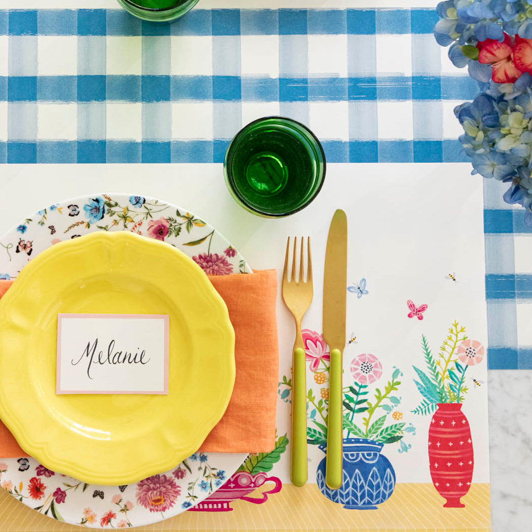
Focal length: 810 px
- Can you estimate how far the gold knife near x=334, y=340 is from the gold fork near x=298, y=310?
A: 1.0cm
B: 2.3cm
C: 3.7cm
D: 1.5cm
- C
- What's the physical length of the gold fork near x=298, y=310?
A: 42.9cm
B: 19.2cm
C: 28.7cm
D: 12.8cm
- B
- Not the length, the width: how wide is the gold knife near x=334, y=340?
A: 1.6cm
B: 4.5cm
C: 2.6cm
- A
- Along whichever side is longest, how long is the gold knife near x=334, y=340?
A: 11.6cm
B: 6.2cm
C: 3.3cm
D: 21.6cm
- D
